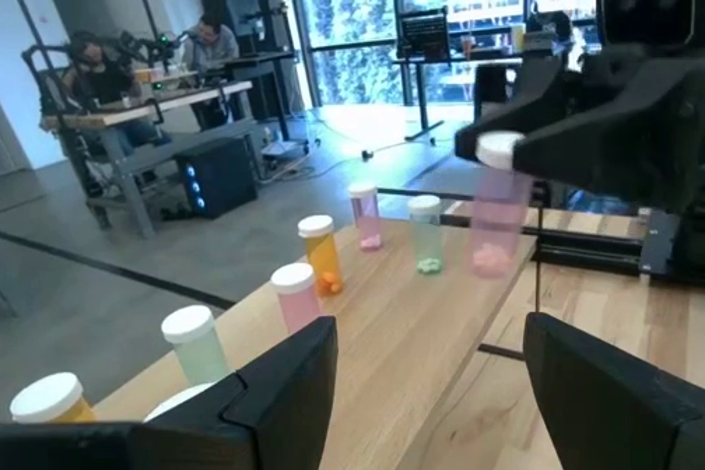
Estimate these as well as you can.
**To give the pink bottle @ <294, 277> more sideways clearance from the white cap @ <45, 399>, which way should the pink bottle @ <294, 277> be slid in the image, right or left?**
right

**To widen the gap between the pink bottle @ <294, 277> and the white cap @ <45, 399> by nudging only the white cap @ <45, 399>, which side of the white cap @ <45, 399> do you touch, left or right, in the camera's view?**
right

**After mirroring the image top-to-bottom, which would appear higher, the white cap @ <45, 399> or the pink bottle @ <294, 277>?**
the white cap

